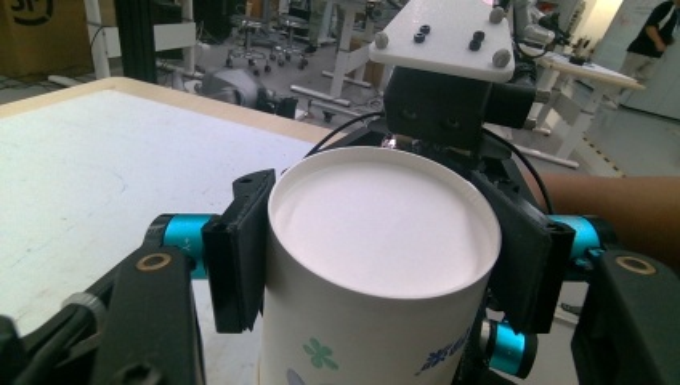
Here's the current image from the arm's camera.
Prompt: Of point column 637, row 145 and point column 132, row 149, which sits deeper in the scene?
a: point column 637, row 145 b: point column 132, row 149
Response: a

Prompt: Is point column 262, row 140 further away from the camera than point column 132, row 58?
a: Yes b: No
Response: b

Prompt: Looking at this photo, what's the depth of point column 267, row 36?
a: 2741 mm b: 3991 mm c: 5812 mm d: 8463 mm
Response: b

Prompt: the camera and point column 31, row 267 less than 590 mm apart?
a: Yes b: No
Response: a

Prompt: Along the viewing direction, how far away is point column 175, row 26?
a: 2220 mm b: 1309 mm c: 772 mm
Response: a

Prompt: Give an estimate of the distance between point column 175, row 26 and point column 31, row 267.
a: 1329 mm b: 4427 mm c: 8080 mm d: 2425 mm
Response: d

